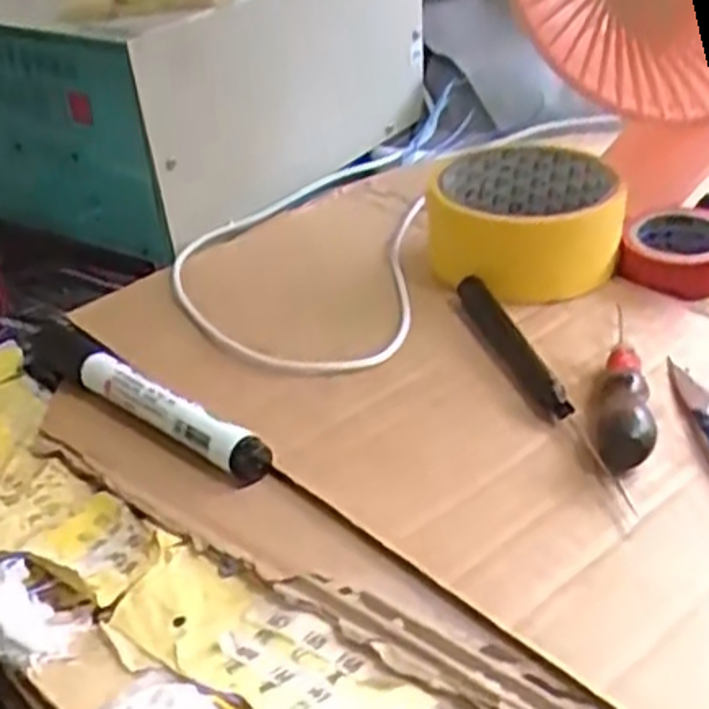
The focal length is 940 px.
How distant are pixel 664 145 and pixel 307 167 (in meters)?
0.217

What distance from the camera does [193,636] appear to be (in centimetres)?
28.4

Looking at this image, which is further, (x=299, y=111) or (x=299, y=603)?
(x=299, y=111)

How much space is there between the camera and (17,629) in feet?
0.937

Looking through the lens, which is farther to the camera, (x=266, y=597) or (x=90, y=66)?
(x=90, y=66)

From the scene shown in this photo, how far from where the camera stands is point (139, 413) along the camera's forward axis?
35.6 centimetres

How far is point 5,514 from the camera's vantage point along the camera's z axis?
0.332 m

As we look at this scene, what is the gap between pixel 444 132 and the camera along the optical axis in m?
0.624

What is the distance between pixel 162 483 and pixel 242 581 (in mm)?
52

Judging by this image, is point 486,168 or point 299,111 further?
point 299,111

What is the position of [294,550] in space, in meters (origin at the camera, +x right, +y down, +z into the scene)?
(-0.020, 0.064, 0.304)

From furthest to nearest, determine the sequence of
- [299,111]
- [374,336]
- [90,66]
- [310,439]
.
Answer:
[299,111] → [90,66] → [374,336] → [310,439]

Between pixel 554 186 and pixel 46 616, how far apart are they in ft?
1.070

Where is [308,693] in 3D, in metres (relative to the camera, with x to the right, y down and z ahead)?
(-0.013, 0.095, 0.261)

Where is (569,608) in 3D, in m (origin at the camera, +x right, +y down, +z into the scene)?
(0.063, 0.075, 0.278)

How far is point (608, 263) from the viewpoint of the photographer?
43.6cm

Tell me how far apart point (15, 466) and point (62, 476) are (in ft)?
0.075

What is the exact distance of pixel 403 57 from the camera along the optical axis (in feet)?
2.043

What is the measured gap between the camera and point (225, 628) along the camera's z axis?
0.941ft

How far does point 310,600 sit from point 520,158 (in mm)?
279

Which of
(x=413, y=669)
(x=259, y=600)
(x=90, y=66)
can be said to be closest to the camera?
(x=413, y=669)

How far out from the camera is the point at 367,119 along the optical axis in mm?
613

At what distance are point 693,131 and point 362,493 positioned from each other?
26.2cm
